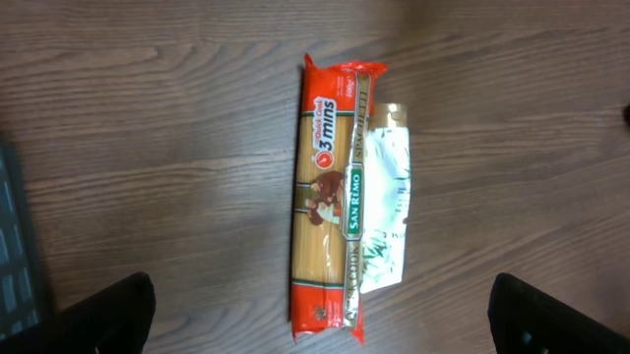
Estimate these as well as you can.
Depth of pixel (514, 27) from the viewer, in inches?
17.3 inches
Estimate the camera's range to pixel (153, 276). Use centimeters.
33.0 centimeters
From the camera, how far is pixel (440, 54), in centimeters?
41.1 centimeters
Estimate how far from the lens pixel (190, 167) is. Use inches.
13.3 inches
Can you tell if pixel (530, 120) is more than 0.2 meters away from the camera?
yes
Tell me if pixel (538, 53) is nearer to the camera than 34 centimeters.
no
